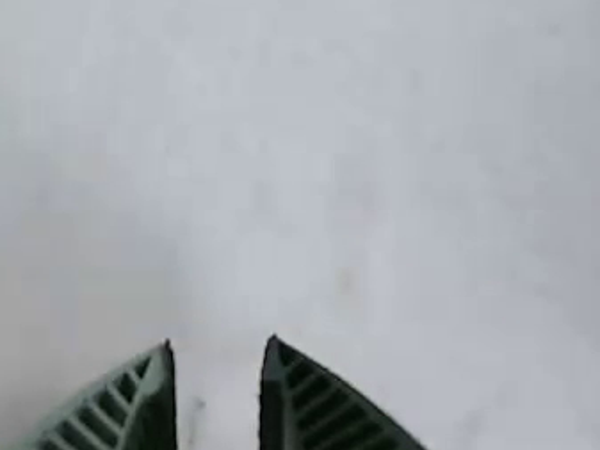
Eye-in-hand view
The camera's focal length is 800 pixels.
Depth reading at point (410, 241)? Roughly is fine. 17cm.
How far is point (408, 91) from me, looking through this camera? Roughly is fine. 18cm.
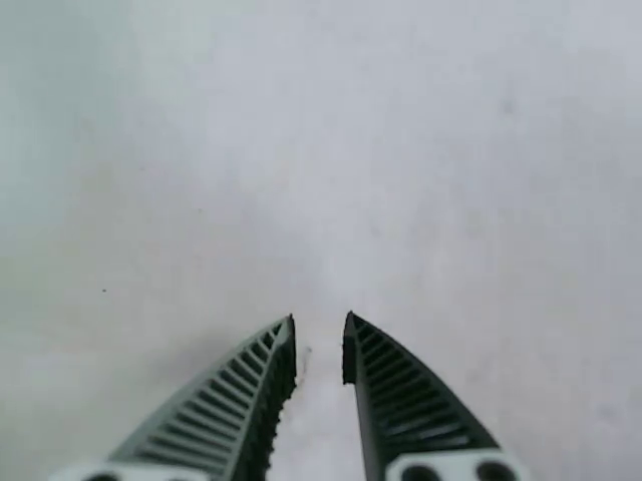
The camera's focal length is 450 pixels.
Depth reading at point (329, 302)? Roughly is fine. 16cm.
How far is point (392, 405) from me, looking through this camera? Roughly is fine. 9cm.
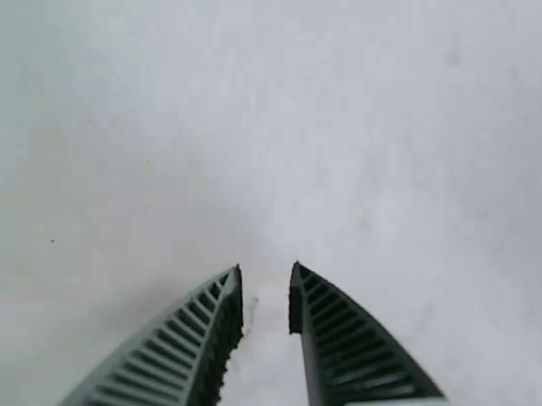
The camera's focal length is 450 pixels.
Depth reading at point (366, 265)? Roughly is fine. 16cm.
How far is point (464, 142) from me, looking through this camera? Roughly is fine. 17cm.
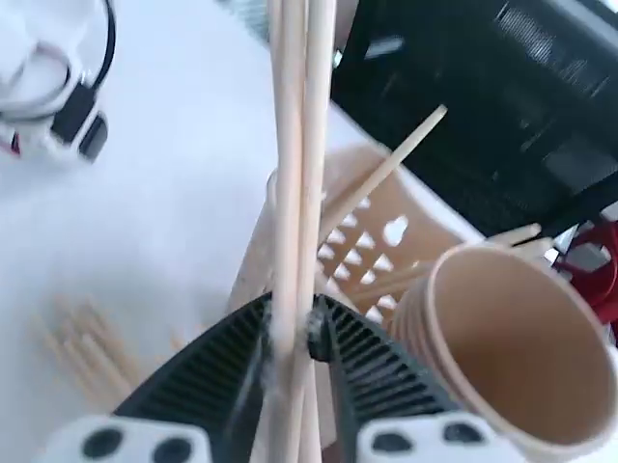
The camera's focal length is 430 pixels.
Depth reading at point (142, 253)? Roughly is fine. 31cm.
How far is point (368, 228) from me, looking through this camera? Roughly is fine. 25cm.
